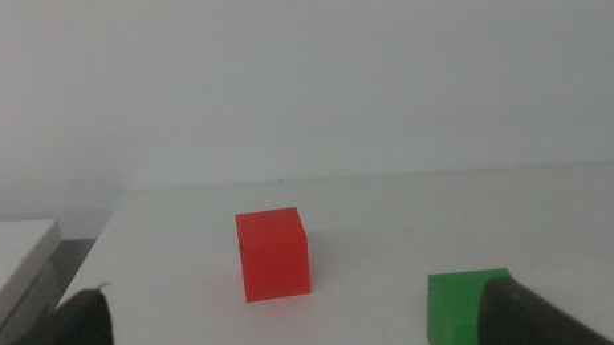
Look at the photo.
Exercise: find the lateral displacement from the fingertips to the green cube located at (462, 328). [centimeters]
My estimate is 9.8 cm right.

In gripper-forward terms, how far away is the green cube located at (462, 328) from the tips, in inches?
About 6.9 in along the axis.

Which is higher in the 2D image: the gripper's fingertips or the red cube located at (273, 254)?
In the 2D image, the red cube located at (273, 254) appears higher than the gripper's fingertips.

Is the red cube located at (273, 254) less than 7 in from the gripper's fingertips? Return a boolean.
false

